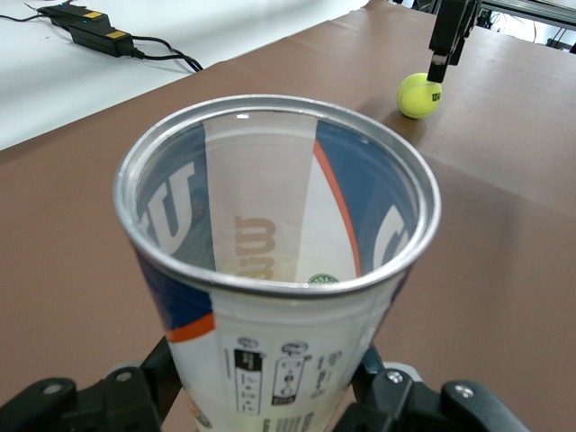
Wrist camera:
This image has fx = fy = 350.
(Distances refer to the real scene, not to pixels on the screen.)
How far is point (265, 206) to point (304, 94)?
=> 47.8 centimetres.
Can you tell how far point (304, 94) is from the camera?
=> 58.2 centimetres.
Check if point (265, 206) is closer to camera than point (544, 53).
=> Yep.
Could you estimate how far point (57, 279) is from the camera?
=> 28.9 centimetres.
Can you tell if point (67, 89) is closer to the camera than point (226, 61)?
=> Yep.
